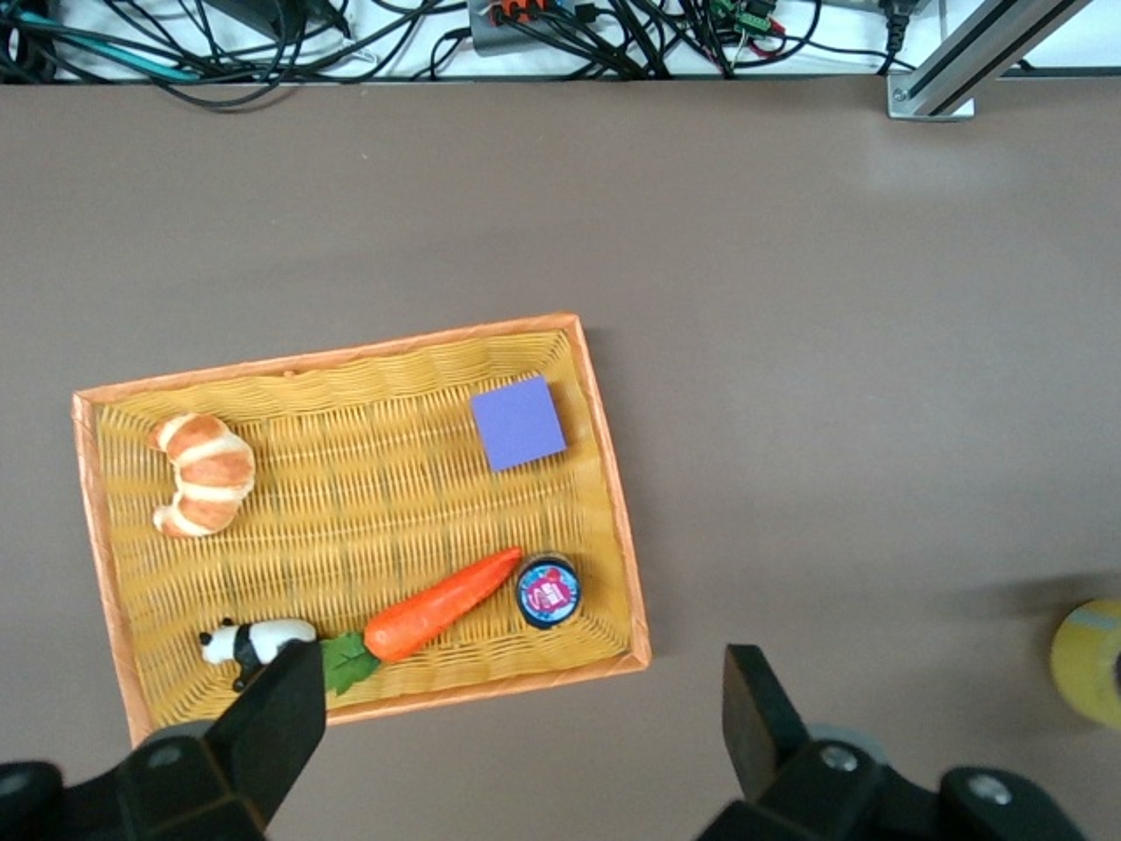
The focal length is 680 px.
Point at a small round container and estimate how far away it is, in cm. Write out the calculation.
Pixel: (549, 591)
Endpoints: (548, 558), (548, 628)
Apparent size = 628 − 558 = 70 px
Real size ≈ 5.1 cm
Distance = focal length × real size ÷ apparent size = 680 × 5.1 ÷ 70 = 49.5 cm
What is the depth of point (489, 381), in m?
0.584
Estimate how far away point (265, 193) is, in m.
0.590
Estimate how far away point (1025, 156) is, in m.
0.628
